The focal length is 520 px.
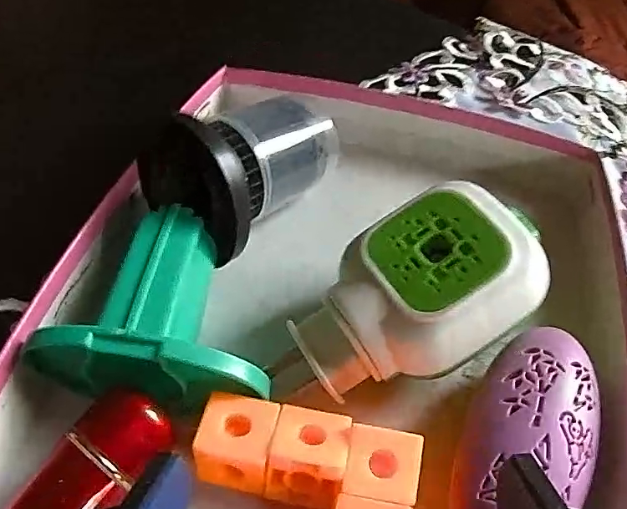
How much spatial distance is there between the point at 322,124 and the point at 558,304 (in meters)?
0.117

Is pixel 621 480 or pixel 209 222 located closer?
pixel 621 480

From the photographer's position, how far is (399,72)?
1.014 feet

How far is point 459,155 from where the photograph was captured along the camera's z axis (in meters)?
0.231

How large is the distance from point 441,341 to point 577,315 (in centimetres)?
7.8

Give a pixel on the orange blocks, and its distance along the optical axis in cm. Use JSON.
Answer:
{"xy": [325, 477], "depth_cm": 12.1}

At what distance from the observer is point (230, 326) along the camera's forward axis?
17.6 centimetres

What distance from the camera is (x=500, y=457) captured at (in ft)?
0.396

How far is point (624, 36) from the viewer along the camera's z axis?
501mm

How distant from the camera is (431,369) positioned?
0.141 metres

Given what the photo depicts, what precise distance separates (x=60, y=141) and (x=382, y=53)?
0.210 m

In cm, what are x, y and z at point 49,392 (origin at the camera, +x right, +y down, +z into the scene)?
(-8.8, 4.3, 14.9)

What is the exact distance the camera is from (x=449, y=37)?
0.355m

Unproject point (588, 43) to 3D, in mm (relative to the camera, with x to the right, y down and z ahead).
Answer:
(291, -239, 468)

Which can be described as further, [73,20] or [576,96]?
[73,20]

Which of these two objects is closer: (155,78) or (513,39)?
(155,78)

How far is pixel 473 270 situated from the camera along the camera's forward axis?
13.7cm

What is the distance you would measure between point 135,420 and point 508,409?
103 millimetres
